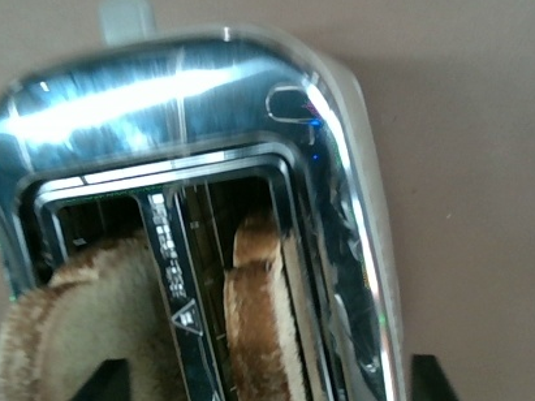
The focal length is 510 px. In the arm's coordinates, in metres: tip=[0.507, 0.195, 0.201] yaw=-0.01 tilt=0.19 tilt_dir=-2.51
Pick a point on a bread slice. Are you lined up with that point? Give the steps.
Bread slice: pixel (267, 370)
Spot straight below the gripper: (273, 370)
Error right in the picture ~ -0.001 m
Error up in the picture ~ 0.000 m
Picture right, in the arm's axes = (cos(yaw), sin(yaw)) = (cos(-0.01), sin(-0.01)) = (1.000, -0.010)
Picture up, in the arm's axes = (-sin(yaw), cos(yaw)) = (0.010, 1.000)
Move = error right * picture right + error up * picture up = -0.001 * (1.000, -0.010) + 0.000 * (0.010, 1.000) = (-0.001, 0.000) m
Target = tip + move = (0.507, 0.195) + (-0.001, 0.000) = (0.506, 0.195) m
Length of the move = sqrt((-0.001)**2 + 0.000**2) = 0.001 m
Lined up (within 0.02 m)? 0.001 < 0.02, so yes
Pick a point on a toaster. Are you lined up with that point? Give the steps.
Toaster: pixel (158, 138)
Spot straight below the gripper: (273, 370)
Error right in the picture ~ -0.046 m
Error up in the picture ~ 0.073 m
Picture right, in the arm's axes = (cos(yaw), sin(yaw)) = (cos(-0.01), sin(-0.01)) = (1.000, -0.010)
Picture up, in the arm's axes = (-sin(yaw), cos(yaw)) = (0.010, 1.000)
Move = error right * picture right + error up * picture up = -0.046 * (1.000, -0.010) + 0.073 * (0.010, 1.000) = (-0.045, 0.073) m
Target = tip + move = (0.507, 0.195) + (-0.045, 0.073) = (0.462, 0.268) m
Length of the move = sqrt((-0.045)**2 + 0.073**2) = 0.086 m
Lined up (within 0.02 m)? 0.086 >= 0.02, so no
